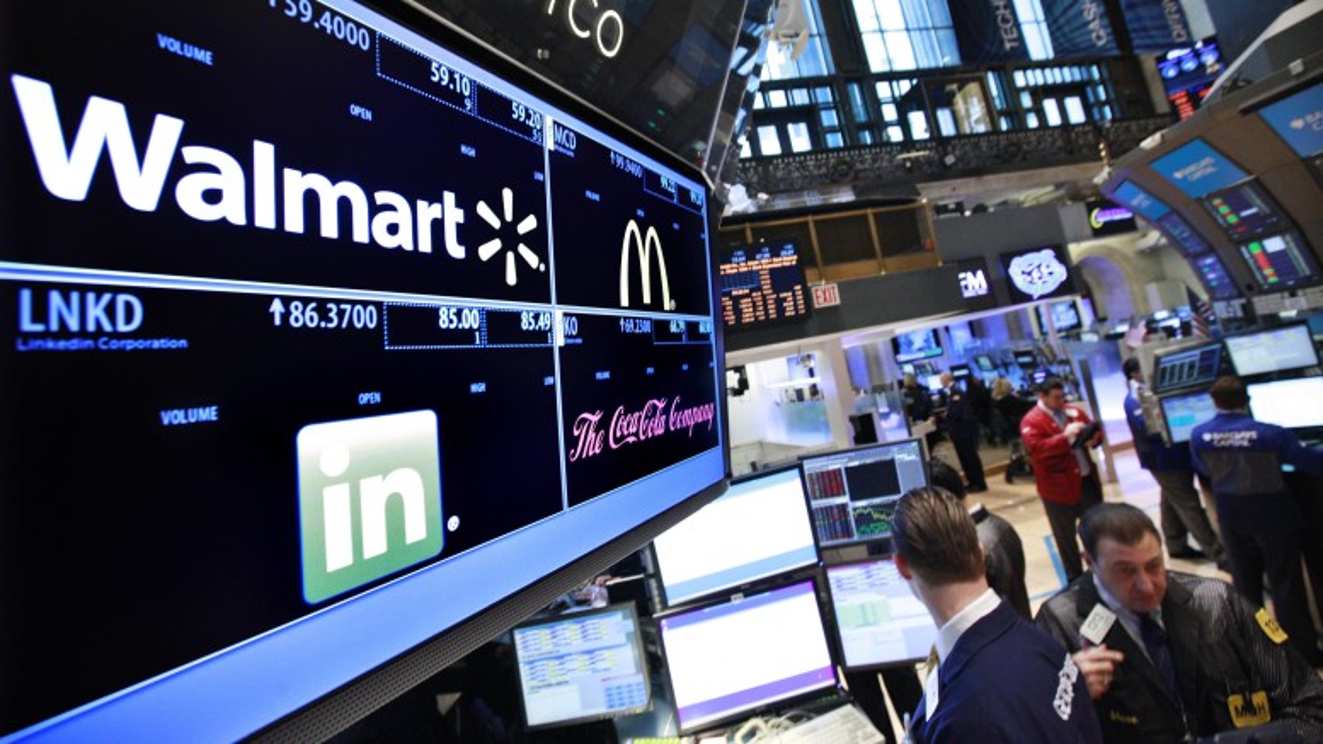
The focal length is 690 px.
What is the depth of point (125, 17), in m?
0.710
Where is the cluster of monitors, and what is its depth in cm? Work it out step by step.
Location: (744, 603)
Edge pixels: (526, 709), (925, 484)
Size in the image = sqrt((925 - 526)**2 + (709 - 484)**2) = 458 px
Actual size ~ 130.9 cm
Depth = focal length * actual size / size in the image = 690 * 130.9 / 458 = 197.2 cm
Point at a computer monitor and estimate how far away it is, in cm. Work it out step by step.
Location: (746, 656)
Edge pixels: (671, 681), (824, 629)
Size in the image = sqrt((824 - 671)**2 + (681 - 629)**2) = 162 px
Actual size ~ 45.0 cm
Depth = focal length * actual size / size in the image = 690 * 45.0 / 162 = 191.7 cm
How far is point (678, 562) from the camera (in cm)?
198.7
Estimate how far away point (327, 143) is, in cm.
88.5
